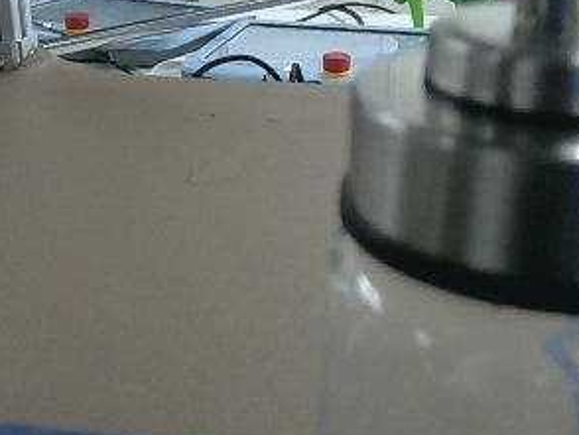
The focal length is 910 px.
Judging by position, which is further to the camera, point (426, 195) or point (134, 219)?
point (134, 219)

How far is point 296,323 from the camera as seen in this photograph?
0.369m

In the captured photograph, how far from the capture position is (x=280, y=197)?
1.577ft

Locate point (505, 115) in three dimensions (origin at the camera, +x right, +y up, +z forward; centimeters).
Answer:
(5.9, 2.8, 24.6)

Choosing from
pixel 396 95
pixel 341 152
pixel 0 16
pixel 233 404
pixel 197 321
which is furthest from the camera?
pixel 0 16

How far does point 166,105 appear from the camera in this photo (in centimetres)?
61.9

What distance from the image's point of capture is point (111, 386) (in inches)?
13.09

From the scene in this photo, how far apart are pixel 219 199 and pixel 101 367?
6.02 inches

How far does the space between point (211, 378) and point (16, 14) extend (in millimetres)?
409

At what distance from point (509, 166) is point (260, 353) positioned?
5.71 inches

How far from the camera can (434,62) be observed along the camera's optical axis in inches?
10.61

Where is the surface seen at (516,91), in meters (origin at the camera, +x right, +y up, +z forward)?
(0.061, 0.034, 0.241)

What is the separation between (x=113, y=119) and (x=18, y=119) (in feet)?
0.197

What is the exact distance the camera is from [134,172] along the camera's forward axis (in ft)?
1.681

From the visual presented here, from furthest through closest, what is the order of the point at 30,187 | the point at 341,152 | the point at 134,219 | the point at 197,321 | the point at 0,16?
the point at 0,16, the point at 341,152, the point at 30,187, the point at 134,219, the point at 197,321

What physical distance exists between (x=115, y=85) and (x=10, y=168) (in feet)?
0.522

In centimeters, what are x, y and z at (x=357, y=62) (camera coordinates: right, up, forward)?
(7.3, 16.7, 96.7)

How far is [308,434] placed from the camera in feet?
1.010

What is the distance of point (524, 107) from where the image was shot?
242 mm

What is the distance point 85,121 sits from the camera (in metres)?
0.590

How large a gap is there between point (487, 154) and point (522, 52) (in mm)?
29

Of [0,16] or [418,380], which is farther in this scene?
[0,16]

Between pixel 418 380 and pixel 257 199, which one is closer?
pixel 418 380
